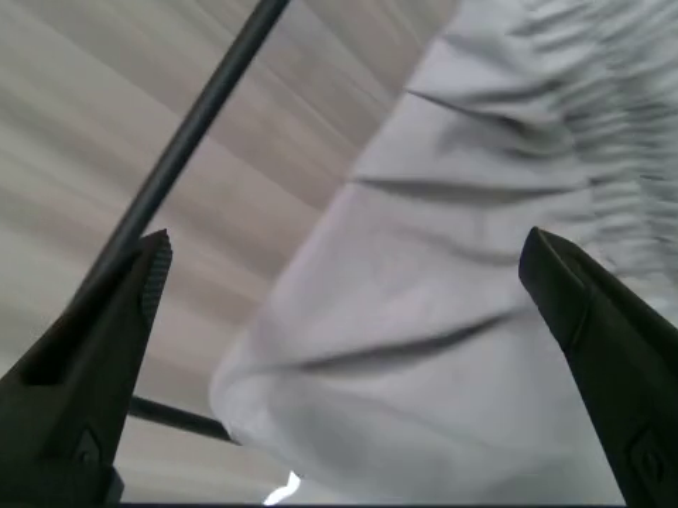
(1) Which is at a greater distance from the camera, the spot at (12, 136) or the spot at (240, 113)?
Solution: the spot at (240, 113)
(2) What's the depth to the spot at (286, 92)?
Solution: roughly 113.4 centimetres
(3) Depth reading at the spot at (324, 130)?
Solution: roughly 123.1 centimetres
(4) What's the range from the camera to the spot at (243, 202)?
Solution: roughly 115.9 centimetres
(5) Work out how far the spot at (307, 116) is from the camera's viewpoint.
Solution: roughly 118.7 centimetres
